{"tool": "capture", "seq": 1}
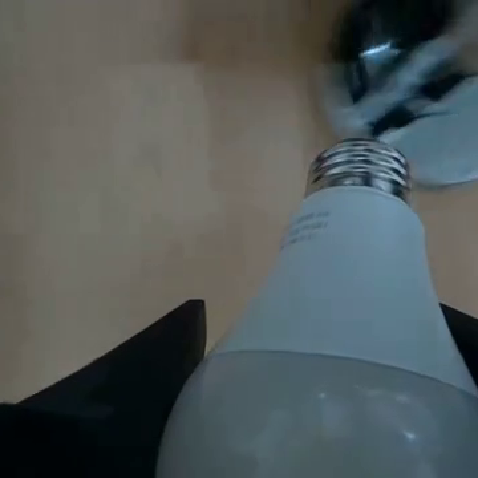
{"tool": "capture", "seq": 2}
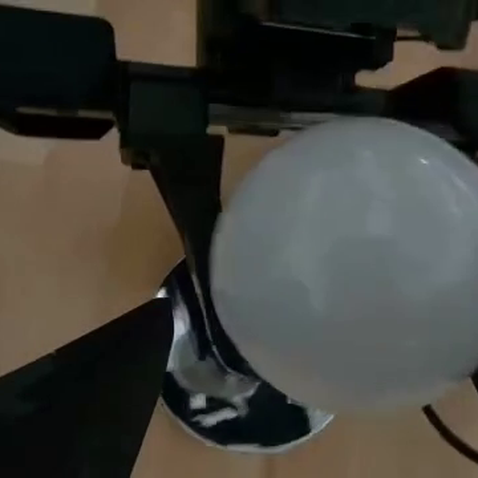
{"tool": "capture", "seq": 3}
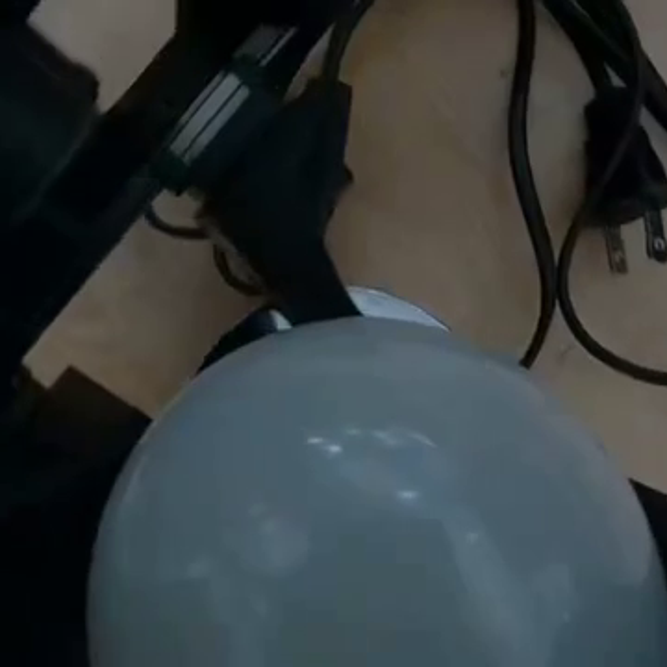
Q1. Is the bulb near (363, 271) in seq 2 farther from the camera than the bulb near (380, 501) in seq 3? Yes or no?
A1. yes

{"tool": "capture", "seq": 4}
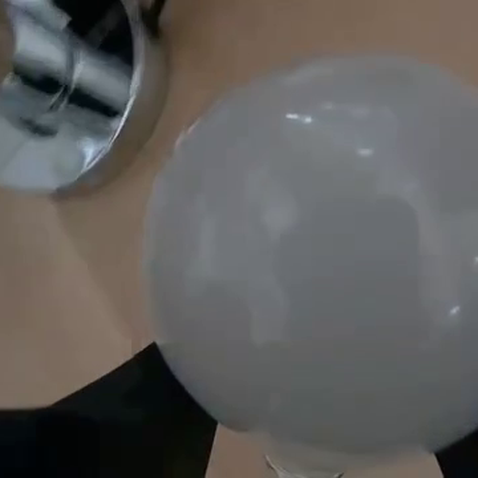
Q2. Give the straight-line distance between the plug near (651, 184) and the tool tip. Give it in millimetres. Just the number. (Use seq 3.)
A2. 135

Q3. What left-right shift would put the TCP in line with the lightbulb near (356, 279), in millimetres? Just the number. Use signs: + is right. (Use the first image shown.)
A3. +4

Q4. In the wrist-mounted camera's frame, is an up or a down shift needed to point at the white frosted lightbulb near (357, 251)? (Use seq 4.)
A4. up

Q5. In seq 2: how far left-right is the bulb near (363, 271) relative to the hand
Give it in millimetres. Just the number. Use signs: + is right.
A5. +7

